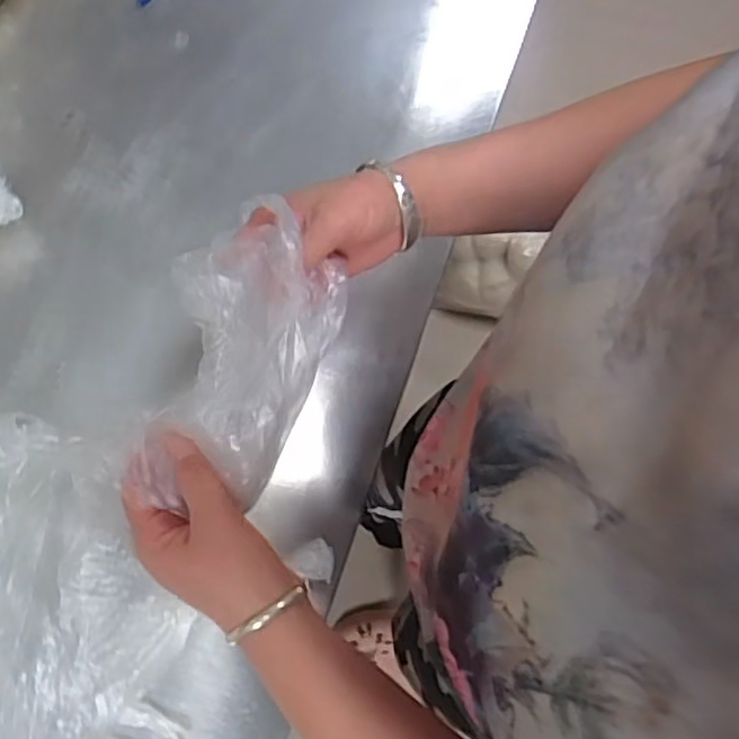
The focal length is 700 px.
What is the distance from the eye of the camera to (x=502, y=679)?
9.78 inches

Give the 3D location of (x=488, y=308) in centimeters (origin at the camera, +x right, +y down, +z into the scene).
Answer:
(19.7, -11.1, 134.4)

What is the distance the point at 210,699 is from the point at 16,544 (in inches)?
8.47

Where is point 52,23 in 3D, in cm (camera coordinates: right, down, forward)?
(-33.1, -35.9, 67.1)

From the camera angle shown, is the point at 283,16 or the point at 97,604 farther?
the point at 283,16

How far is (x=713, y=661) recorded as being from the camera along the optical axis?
22.0 cm

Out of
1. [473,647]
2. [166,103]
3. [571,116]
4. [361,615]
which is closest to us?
[473,647]

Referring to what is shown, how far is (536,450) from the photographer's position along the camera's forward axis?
0.946ft

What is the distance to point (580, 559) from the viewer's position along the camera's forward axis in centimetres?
25.9

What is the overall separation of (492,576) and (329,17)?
642 mm

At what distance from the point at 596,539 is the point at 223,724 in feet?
1.378

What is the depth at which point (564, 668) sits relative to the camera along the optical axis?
240mm

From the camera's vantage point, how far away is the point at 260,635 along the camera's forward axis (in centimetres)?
34.7

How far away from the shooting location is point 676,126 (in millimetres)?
290

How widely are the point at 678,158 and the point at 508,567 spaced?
16.4 centimetres

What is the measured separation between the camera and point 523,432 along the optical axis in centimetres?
29.4

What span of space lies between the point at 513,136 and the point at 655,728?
1.069ft

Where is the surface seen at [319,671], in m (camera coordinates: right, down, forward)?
(-0.028, 0.149, 0.344)

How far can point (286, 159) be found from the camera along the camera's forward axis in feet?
2.276

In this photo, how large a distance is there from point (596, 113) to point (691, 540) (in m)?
0.287

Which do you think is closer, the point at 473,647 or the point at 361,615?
the point at 473,647

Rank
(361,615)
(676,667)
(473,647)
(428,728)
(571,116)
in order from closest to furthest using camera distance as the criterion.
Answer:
(676,667)
(473,647)
(428,728)
(571,116)
(361,615)
